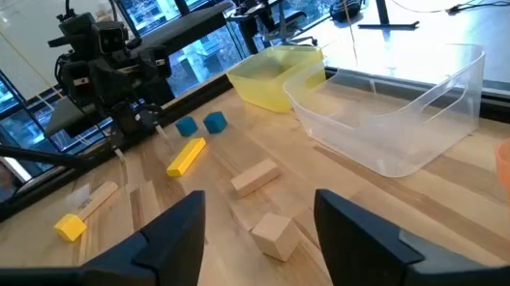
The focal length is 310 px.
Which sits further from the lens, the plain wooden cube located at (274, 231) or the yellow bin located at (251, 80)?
The yellow bin.

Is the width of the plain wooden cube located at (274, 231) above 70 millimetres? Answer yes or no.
No.

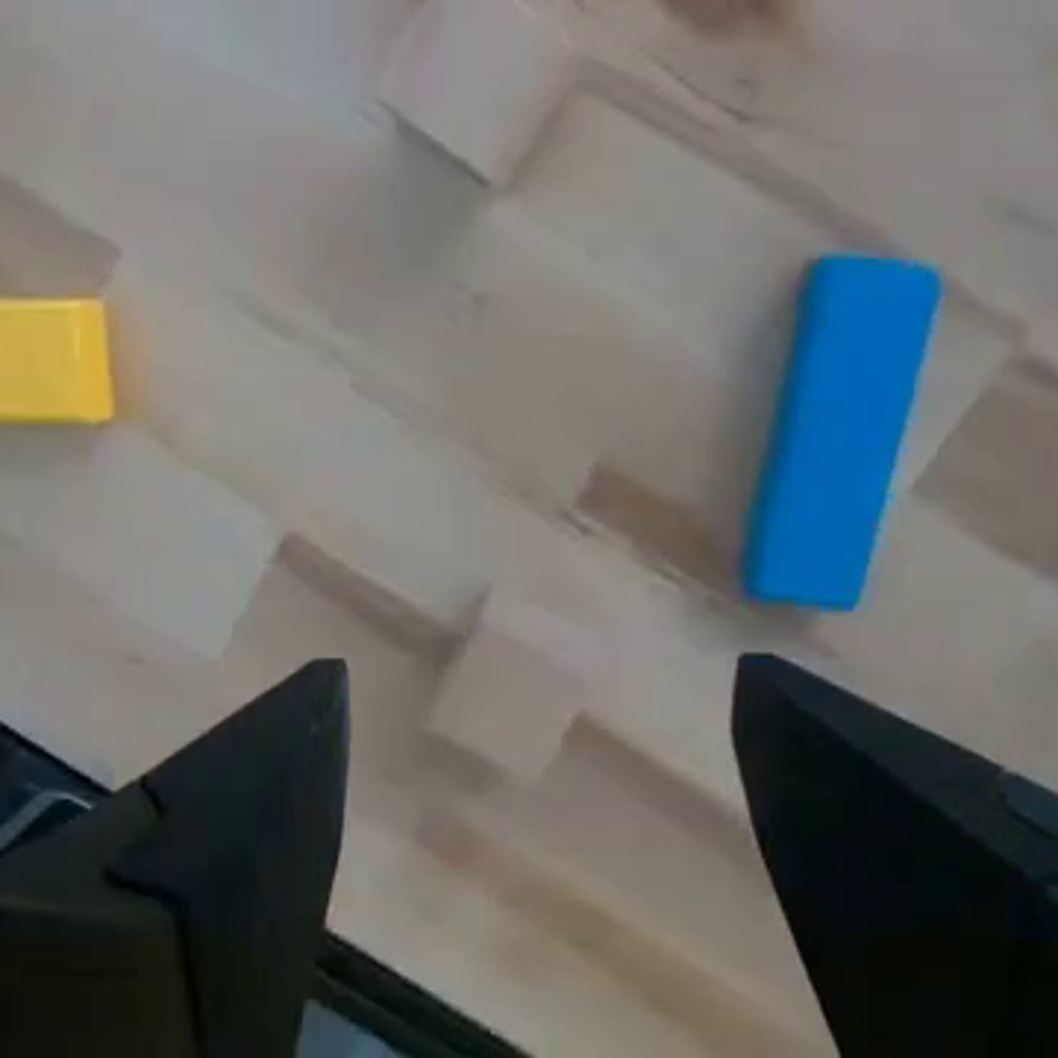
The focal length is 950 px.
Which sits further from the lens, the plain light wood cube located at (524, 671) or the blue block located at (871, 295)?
The plain light wood cube.

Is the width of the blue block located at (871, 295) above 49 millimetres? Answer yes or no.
No.

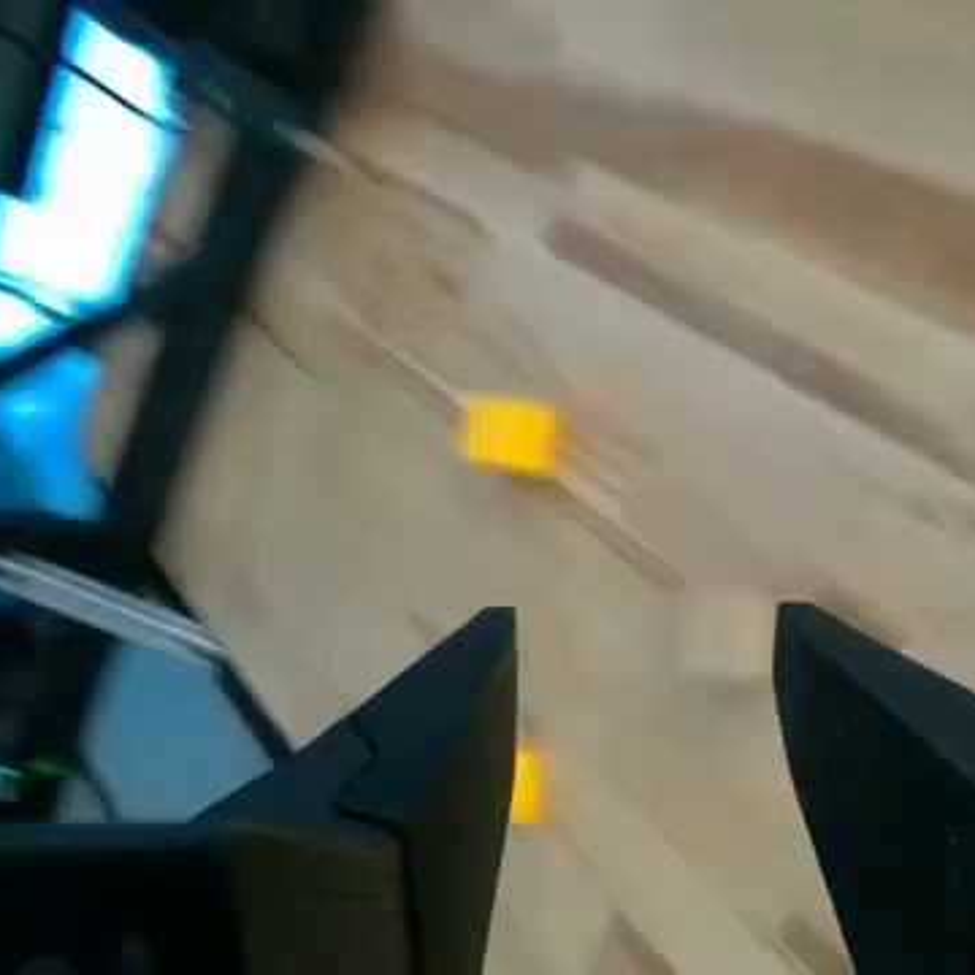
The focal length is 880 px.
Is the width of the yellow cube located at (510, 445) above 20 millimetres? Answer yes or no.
Yes.

